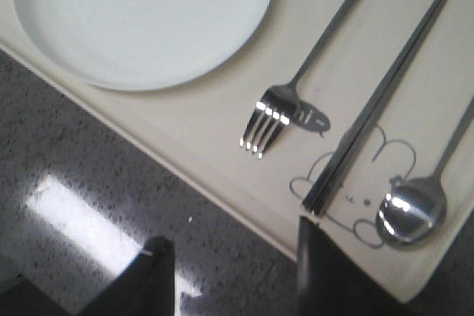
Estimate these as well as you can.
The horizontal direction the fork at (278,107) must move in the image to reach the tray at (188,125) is left.
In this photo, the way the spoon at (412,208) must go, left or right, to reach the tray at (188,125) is left.
